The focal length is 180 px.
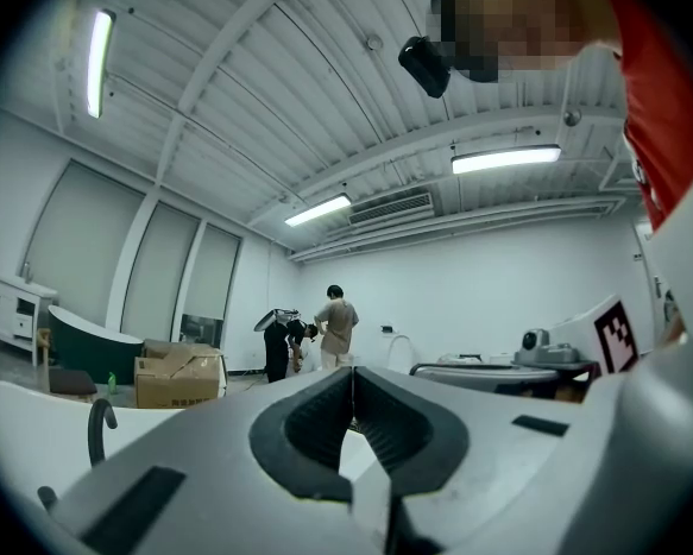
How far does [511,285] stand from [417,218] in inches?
67.00

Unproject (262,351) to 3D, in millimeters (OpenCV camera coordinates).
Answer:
(-1677, 1468, 3237)

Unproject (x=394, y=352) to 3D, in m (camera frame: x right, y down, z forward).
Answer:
(0.708, 1.123, 2.516)

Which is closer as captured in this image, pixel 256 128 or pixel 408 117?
pixel 408 117

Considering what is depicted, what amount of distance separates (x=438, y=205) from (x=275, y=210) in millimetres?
2623

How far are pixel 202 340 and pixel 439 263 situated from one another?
162.23 inches

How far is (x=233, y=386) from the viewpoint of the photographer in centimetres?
218.8

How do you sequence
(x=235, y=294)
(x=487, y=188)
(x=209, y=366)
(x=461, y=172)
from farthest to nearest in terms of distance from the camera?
1. (x=235, y=294)
2. (x=487, y=188)
3. (x=461, y=172)
4. (x=209, y=366)

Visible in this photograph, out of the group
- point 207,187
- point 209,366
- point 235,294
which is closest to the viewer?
point 209,366

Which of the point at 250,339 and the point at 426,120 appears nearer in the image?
the point at 426,120

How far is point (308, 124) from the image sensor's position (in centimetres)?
150.2

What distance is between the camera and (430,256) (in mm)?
2761

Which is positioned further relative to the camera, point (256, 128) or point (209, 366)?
point (256, 128)

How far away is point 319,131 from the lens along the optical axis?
1587 mm

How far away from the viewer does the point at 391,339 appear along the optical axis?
2753mm

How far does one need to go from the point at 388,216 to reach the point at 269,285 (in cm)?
271.3

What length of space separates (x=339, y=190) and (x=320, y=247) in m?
1.28

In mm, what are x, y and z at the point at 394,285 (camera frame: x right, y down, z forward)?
(807, 142, 2974)

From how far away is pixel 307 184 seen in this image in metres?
2.23

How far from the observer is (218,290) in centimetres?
281.4

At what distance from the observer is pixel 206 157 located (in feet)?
5.81

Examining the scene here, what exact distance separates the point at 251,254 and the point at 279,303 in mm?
1198

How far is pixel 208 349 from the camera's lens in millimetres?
1537
